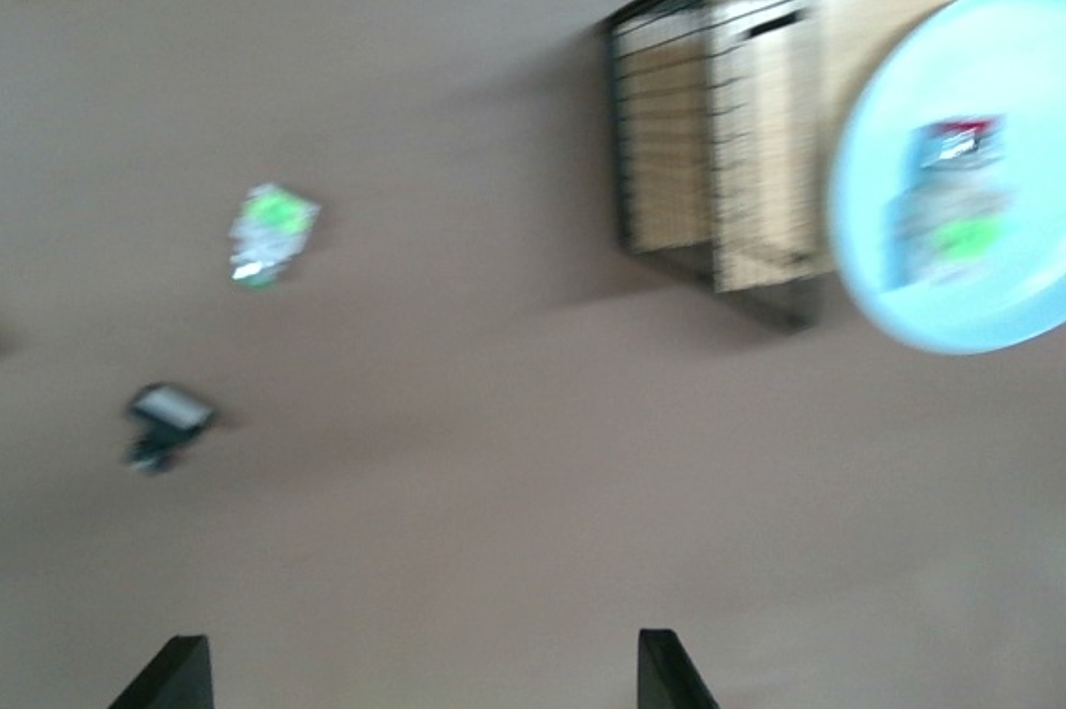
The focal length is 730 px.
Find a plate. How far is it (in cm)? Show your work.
Location: (992, 316)
Opposite edges: (947, 6), (947, 353)
Size in the image = 353 - 6 = 347 px
Real size: about 17.7 cm
Depth = focal length * real size / size in the image = 730 * 17.7 / 347 = 37.2 cm
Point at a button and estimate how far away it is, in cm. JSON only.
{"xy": [949, 198], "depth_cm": 38.1}
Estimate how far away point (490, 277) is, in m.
0.528
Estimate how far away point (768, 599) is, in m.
0.651
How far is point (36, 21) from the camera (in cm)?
44.4
